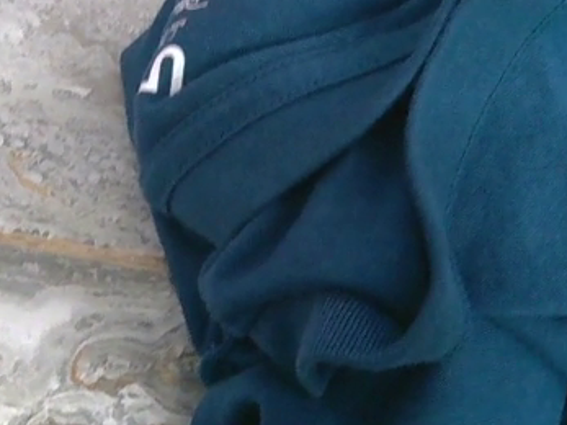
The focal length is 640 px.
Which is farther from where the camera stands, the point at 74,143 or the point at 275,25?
the point at 74,143

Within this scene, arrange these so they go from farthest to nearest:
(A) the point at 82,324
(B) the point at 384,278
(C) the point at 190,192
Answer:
(A) the point at 82,324 > (C) the point at 190,192 > (B) the point at 384,278

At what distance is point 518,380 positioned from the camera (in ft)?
0.482

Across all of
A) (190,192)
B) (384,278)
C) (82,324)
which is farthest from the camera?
(82,324)

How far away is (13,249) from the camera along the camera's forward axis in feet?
0.571

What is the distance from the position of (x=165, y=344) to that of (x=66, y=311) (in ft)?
0.094

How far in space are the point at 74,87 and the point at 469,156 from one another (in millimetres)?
118

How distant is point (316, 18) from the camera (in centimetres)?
13.8

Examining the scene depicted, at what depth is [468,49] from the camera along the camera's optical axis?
0.126 meters

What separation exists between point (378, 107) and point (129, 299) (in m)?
0.094

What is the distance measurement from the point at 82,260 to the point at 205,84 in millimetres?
72

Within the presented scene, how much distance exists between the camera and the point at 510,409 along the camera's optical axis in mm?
146

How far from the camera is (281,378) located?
5.45 inches

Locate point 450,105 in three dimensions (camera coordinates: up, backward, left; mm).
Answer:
(21, -125, -32)

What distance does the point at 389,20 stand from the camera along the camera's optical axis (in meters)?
0.138

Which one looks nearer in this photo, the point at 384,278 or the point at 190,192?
the point at 384,278

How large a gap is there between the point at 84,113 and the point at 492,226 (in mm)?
120

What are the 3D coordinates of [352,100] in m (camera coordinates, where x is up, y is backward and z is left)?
(0.023, -0.130, -0.014)

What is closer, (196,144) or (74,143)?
(196,144)

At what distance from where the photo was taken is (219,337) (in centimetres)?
17.1

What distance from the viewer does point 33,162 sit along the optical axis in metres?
0.180

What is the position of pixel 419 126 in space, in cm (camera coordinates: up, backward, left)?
(1.6, -12.1, -2.5)

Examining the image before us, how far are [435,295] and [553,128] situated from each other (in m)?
0.048
